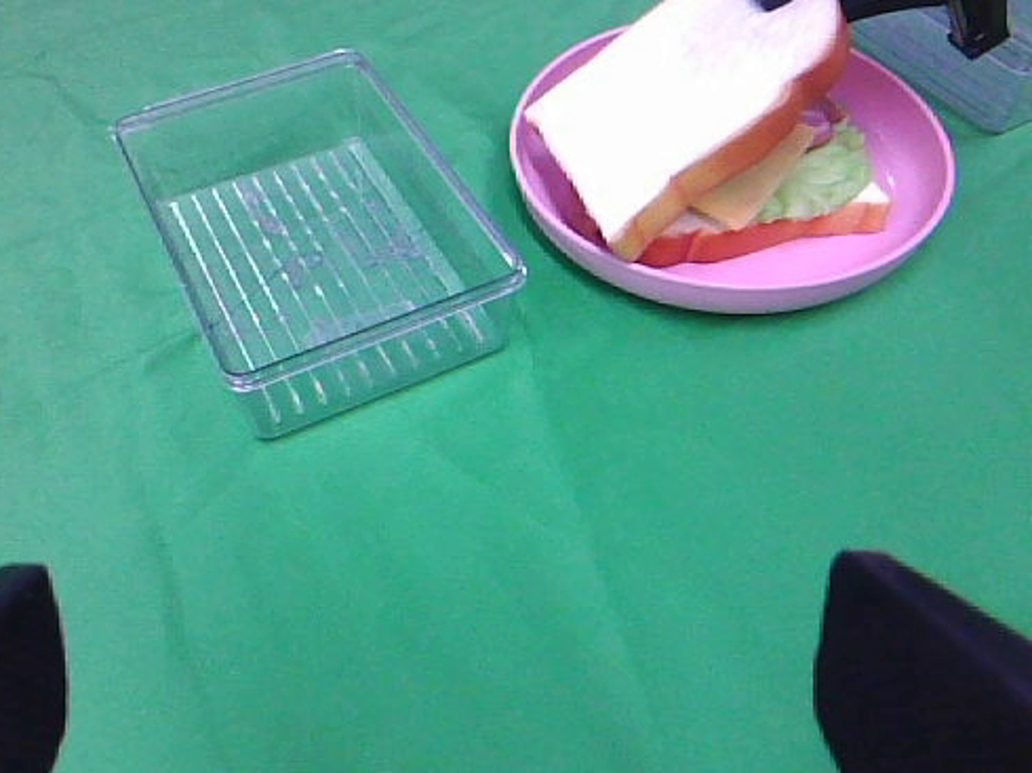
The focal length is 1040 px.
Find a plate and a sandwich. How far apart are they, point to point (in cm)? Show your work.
Plate: pixel (805, 272), depth ≈ 48.4 cm
Sandwich: pixel (702, 146), depth ≈ 46.0 cm
Difference across the image ≈ 7.6 cm
Depth difference = 48.4 - 46.0 = 2.4 cm
Distance = sqrt(difference across the image^2 + depth difference^2) = sqrt(7.6^2 + 2.4^2) = 8.0 cm
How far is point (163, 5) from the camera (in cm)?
66.7
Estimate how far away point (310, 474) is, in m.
0.43
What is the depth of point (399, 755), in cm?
35.3
